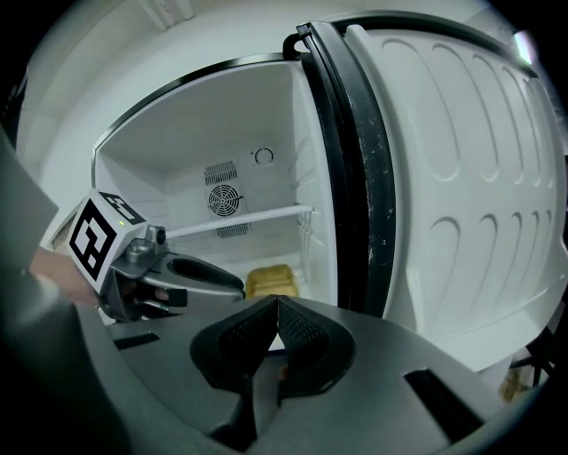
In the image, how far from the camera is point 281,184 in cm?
33.4

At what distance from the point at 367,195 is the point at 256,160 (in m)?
0.307

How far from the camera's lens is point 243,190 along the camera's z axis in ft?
1.090

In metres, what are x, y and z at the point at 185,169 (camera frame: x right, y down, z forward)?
(-0.271, -0.162, 0.309)

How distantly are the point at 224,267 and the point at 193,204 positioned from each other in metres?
0.201

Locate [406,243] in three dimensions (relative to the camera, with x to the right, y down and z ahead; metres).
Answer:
(0.091, 0.012, 0.079)

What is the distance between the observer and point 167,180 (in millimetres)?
305

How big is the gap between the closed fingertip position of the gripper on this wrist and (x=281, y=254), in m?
0.267

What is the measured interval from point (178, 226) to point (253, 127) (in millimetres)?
333

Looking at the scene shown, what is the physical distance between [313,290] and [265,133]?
0.360 m

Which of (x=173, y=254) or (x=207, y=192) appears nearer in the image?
(x=173, y=254)

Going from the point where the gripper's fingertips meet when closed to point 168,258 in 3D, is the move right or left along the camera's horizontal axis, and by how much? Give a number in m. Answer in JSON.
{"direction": "left", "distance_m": 0.135}

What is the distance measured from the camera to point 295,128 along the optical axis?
16.9 centimetres

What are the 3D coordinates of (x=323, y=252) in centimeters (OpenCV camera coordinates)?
(5.3, 3.4, 17.2)

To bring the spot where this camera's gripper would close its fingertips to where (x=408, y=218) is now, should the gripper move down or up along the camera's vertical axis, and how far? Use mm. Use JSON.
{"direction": "up", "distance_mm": 60}

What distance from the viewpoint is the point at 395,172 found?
74mm

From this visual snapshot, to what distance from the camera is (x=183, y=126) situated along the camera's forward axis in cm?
17.1

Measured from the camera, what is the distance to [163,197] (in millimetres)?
301

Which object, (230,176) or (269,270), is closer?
(230,176)

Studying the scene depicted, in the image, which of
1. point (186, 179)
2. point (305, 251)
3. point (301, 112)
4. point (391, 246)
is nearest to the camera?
point (391, 246)

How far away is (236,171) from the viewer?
1.062 feet

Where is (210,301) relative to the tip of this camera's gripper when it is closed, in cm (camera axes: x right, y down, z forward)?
(-6.2, 1.7, 0.2)

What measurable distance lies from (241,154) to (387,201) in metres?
0.343

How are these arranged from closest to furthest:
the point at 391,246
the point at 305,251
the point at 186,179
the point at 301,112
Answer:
the point at 391,246
the point at 301,112
the point at 305,251
the point at 186,179

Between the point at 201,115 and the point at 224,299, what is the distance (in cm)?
27.1

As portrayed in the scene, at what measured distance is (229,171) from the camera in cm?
32.3

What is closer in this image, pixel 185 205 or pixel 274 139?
pixel 274 139
